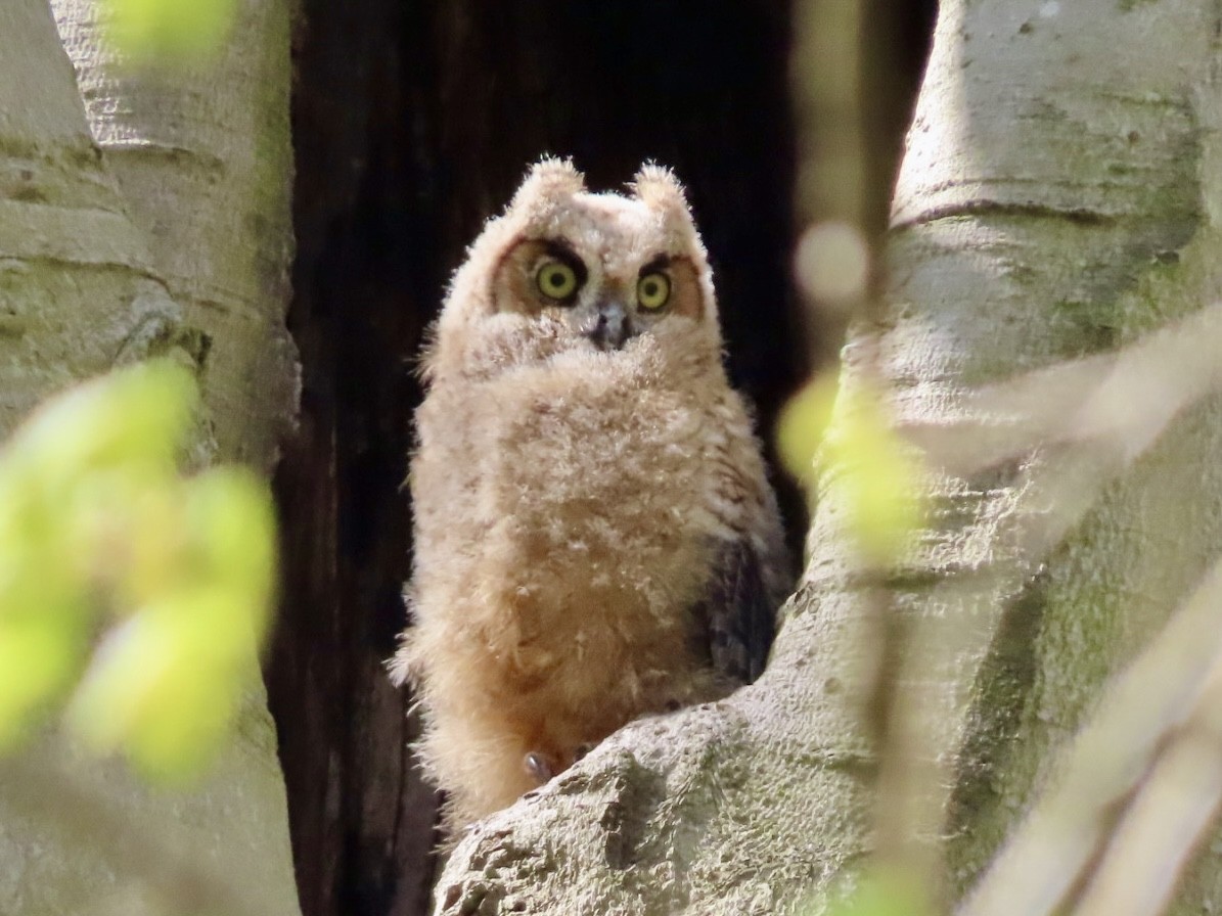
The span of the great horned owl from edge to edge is 23 cm.
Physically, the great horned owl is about 38 cm in length.
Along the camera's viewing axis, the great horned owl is 140 cm out.
